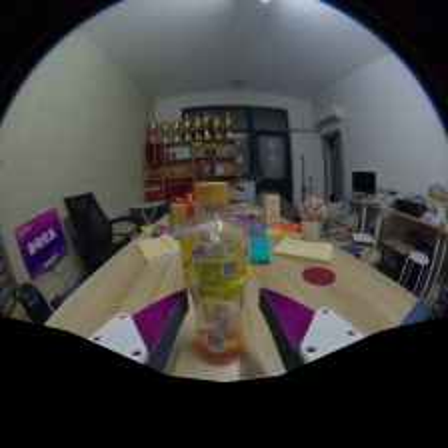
Which of the bottle located at 213,243 or the monitor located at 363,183 could be slid left, as the camera sees it, without getting any closer to the other?
The bottle
Suppose the bottle located at 213,243 is rotated so it points at the monitor. Does it then point left or right in the camera's view?
Right
With depth measured from the camera, does `depth(the bottle located at 213,243) > depth(the monitor)` hold?
No
